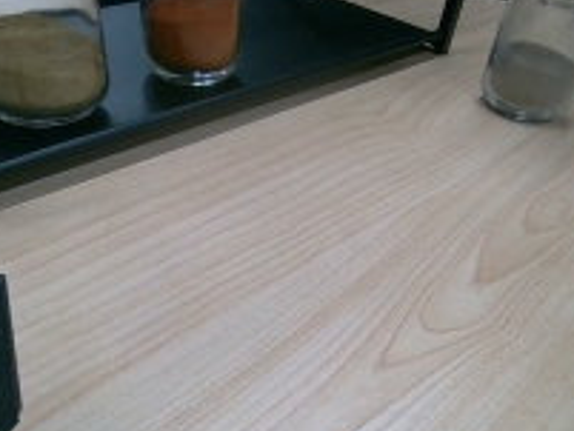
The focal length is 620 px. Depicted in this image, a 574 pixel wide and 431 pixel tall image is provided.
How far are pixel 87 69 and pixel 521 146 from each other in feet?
0.843

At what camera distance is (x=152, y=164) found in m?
0.311

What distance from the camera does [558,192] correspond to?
34.8cm

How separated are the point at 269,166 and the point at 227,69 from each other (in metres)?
0.085

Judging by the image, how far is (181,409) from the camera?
0.188 metres

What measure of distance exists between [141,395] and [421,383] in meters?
0.095

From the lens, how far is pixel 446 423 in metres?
0.201

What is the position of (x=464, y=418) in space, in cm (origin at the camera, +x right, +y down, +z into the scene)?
(5.8, 6.7, 20.4)

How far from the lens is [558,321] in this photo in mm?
255

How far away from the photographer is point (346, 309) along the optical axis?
0.240m

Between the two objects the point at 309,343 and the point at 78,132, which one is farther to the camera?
the point at 78,132

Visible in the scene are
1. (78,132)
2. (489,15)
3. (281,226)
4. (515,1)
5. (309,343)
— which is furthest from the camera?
(489,15)

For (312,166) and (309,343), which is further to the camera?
(312,166)

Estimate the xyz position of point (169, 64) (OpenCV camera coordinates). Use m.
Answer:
(-0.069, -0.088, 0.362)

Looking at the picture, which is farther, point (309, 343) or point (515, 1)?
point (515, 1)

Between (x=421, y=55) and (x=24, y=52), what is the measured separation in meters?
0.325

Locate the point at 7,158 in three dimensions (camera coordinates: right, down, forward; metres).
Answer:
(-0.130, -0.027, 0.281)

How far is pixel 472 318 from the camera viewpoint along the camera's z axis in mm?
248

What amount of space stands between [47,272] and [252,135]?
0.513ft

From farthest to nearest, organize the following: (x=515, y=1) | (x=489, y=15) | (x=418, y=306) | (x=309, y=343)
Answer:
(x=489, y=15), (x=515, y=1), (x=418, y=306), (x=309, y=343)

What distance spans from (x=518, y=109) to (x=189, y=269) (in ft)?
0.864

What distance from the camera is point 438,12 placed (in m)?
0.622

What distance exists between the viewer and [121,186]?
28.9 cm
